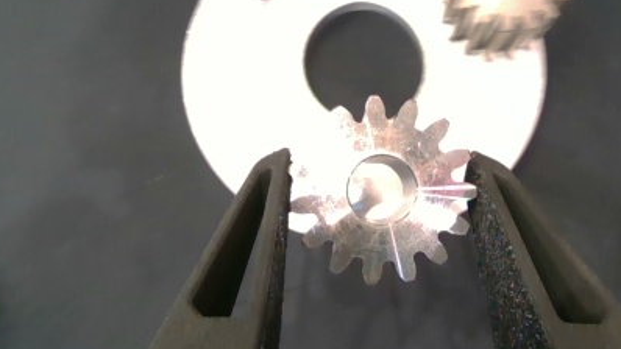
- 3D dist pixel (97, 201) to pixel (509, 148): 159 millimeters.
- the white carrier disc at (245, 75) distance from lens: 197 millimeters.
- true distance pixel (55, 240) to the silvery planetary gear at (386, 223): 147 millimeters.
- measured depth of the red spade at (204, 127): Not in this picture.
